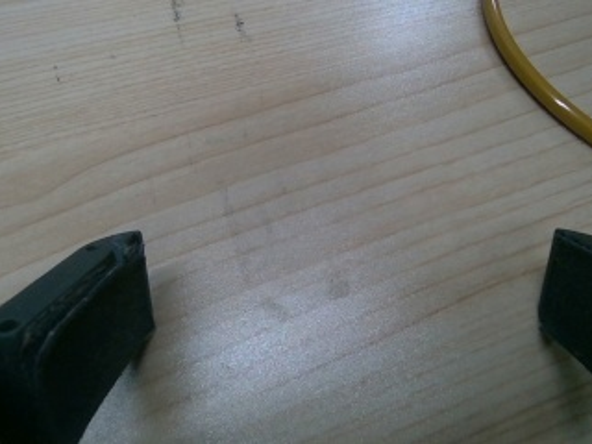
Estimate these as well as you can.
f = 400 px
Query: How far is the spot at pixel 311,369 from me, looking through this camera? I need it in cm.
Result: 11.2 centimeters
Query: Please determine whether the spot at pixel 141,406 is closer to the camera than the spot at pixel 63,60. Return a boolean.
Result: True
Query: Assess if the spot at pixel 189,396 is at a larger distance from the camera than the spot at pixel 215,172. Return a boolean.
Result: False
